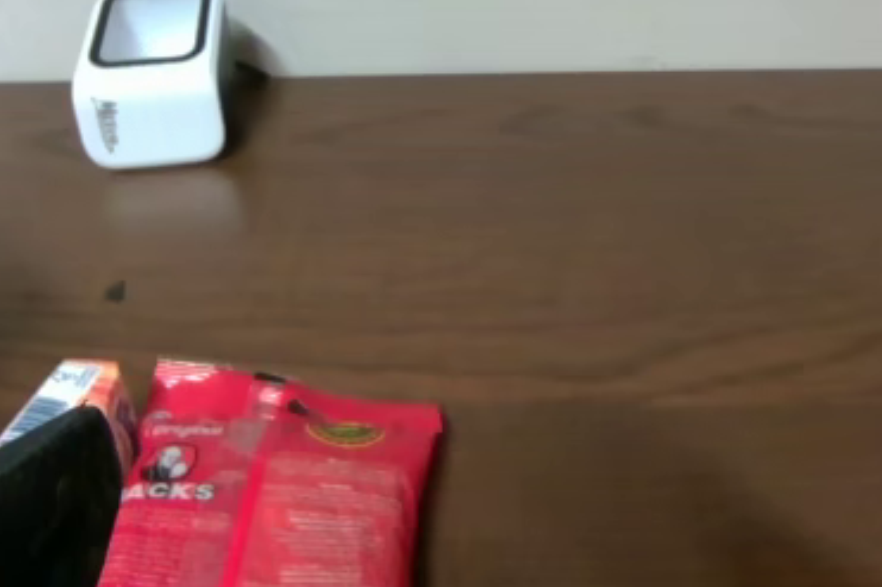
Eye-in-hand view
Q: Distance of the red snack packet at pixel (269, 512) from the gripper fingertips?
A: From the fingertips, the distance to the red snack packet at pixel (269, 512) comes to 16.9cm.
